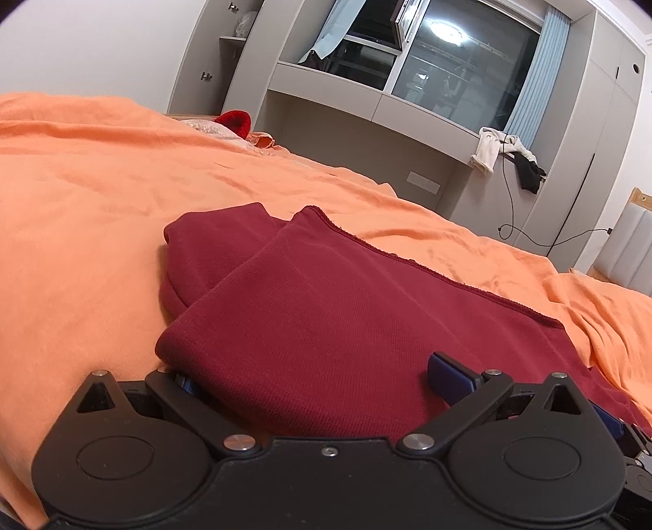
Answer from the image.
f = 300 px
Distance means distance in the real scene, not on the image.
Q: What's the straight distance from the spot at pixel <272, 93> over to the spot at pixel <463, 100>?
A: 152 centimeters
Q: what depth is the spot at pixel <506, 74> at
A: 182 centimeters
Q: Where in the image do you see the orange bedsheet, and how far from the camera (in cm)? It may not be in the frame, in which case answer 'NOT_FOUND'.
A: <82, 212>, 15 centimeters
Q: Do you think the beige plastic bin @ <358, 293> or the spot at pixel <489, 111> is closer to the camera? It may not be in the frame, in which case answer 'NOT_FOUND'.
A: NOT_FOUND
